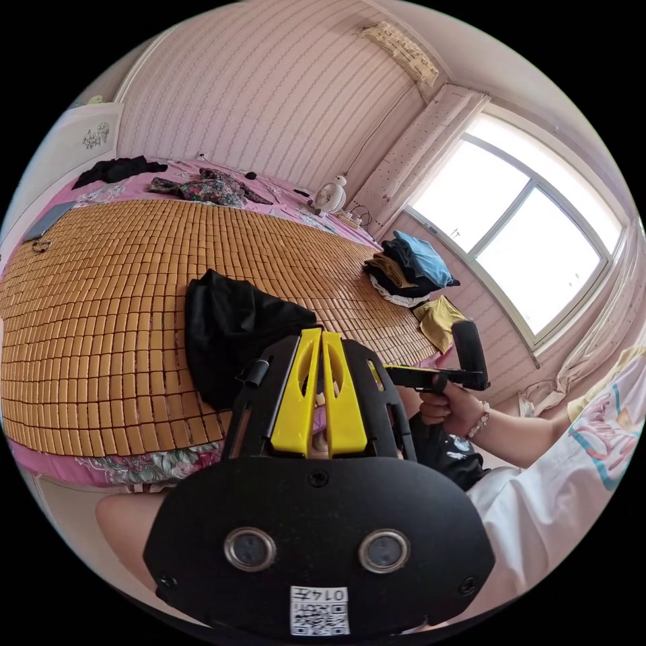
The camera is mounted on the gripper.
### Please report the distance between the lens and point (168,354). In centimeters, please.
It's roughly 23.2 cm from the lens.

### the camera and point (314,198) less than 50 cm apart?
no

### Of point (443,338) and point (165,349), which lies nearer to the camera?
The closer one is point (165,349).

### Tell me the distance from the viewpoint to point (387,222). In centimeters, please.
Maybe 164.0 cm.

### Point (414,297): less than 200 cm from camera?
yes

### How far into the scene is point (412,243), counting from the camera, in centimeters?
Its depth is about 68.4 cm.

